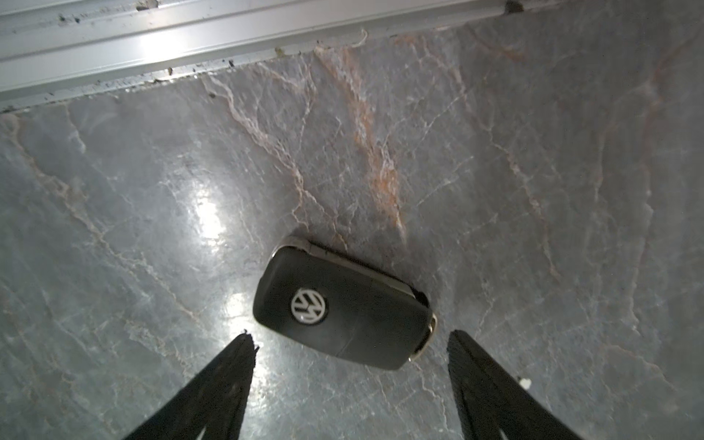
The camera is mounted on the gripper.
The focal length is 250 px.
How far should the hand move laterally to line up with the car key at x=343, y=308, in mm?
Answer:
Left 3 mm.
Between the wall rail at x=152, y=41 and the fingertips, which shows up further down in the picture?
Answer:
The fingertips.
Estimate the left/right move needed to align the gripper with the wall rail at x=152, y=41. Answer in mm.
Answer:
Left 69 mm.
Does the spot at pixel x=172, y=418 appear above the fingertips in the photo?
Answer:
No.
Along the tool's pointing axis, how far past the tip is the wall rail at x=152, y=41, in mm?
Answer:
~39 mm.
